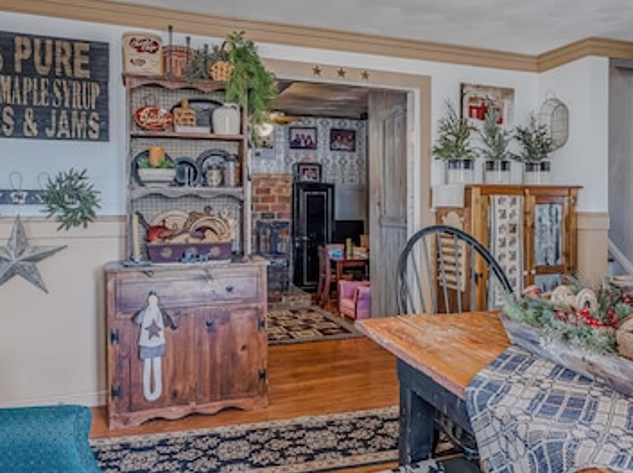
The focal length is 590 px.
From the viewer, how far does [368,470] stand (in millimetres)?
2598

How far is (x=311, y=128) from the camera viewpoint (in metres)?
7.78

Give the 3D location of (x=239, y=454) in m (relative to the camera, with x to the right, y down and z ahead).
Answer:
(-0.35, 1.01, 2.85)

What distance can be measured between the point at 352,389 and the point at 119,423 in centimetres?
134

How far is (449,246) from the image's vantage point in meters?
3.47

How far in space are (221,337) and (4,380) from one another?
4.03 ft

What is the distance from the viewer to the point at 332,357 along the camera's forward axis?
176 inches

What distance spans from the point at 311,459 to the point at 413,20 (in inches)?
107

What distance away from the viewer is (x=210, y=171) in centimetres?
372

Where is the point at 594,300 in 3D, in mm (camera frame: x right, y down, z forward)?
(655, 149, 1332)

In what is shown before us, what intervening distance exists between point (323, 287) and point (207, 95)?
11.4 feet

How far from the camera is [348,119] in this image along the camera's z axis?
7.92m

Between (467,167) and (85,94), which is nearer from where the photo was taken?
(85,94)

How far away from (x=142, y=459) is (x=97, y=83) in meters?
2.15

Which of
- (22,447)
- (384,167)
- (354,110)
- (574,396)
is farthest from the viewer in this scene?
(354,110)

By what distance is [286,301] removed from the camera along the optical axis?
6842 millimetres

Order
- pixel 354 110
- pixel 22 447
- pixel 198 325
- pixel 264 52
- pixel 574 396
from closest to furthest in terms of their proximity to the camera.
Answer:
pixel 574 396
pixel 22 447
pixel 198 325
pixel 264 52
pixel 354 110

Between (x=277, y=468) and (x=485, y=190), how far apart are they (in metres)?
2.39

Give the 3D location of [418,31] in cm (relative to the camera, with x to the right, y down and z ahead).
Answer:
(72, -144, 400)

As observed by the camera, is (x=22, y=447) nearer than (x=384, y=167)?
Yes

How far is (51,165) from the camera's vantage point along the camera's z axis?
140 inches

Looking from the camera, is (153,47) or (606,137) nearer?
(153,47)

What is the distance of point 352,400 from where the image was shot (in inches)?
139
